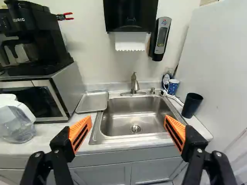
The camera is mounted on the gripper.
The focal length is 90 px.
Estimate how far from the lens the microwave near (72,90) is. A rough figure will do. 67 cm
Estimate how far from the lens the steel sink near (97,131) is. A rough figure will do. 58 cm
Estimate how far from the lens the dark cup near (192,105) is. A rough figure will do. 59 cm
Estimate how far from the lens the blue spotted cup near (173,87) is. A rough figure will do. 84 cm
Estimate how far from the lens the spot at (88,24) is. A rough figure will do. 67 cm
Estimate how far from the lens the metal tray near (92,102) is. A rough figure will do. 81 cm
